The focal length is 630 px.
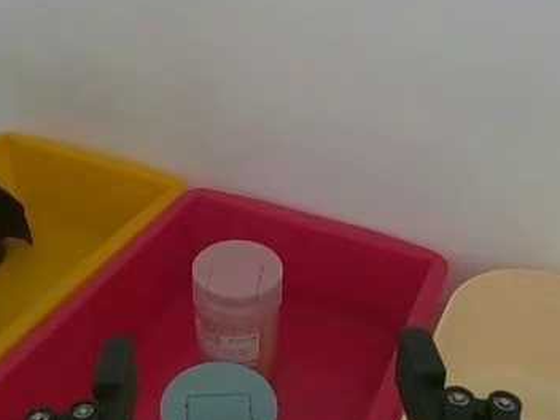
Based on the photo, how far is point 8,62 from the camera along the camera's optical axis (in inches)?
18.40

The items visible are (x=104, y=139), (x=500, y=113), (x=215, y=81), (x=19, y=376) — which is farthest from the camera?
(x=104, y=139)

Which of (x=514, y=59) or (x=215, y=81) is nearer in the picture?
(x=514, y=59)

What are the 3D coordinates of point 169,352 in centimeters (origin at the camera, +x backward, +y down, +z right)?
(-38.5, 8.8, -6.9)

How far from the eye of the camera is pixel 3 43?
1.512 feet

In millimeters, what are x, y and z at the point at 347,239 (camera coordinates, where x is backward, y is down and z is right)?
(-387, 18, 41)

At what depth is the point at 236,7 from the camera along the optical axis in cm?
37.1

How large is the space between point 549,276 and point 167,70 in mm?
264

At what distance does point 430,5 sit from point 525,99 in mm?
70

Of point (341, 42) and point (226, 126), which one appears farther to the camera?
point (226, 126)

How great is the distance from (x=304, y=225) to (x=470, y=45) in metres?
0.142

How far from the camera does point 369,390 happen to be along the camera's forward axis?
370 millimetres

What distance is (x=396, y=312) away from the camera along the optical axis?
0.394 m

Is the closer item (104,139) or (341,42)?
(341,42)

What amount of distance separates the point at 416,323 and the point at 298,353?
0.303ft

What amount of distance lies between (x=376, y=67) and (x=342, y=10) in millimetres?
37

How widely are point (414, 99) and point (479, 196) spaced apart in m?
0.069

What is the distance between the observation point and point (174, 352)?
385 millimetres

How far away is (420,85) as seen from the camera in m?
0.351

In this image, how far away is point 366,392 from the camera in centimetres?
36.9

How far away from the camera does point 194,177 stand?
44.5cm

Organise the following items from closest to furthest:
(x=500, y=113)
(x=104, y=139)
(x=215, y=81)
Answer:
(x=500, y=113)
(x=215, y=81)
(x=104, y=139)

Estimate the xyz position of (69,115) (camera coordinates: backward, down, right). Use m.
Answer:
(-0.467, -0.072, -0.161)
